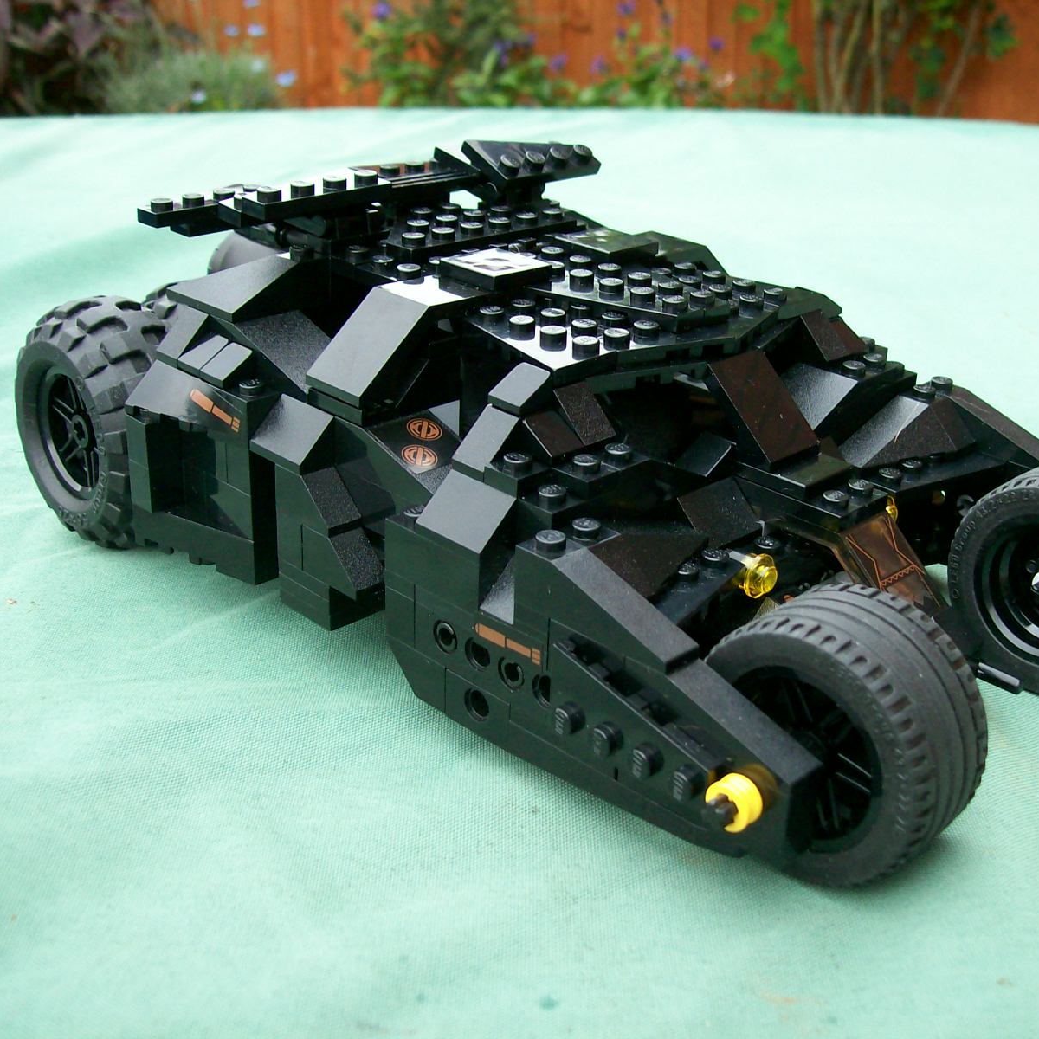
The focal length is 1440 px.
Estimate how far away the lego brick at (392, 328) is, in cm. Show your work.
Endpoints: (322, 393), (435, 279)
True span ≈ 3.1 cm
Span in pixels = √((435 - 322)² + (393 - 279)²) = 161 px
Distance = focal length × true span / span in pixels = 1440 × 3.1 / 161 = 27.7 cm
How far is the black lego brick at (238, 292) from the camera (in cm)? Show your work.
Endpoints: (173, 300), (308, 266)
True span ≈ 2.9 cm
Span in pixels = √((308 - 173)² + (300 - 266)²) = 139 px
Distance = focal length × true span / span in pixels = 1440 × 2.9 / 139 = 30.0 cm
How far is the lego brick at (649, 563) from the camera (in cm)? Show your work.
Endpoints: (634, 589), (694, 529)
True span ≈ 1.4 cm
Span in pixels = √((694 - 634)² + (589 - 529)²) = 85 px
Distance = focal length × true span / span in pixels = 1440 × 1.4 / 85 = 23.7 cm
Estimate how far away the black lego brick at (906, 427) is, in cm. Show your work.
Endpoints: (839, 449), (967, 426)
True span ≈ 2.7 cm
Span in pixels = √((967 - 839)² + (449 - 426)²) = 130 px
Distance = focal length × true span / span in pixels = 1440 × 2.7 / 130 = 29.9 cm
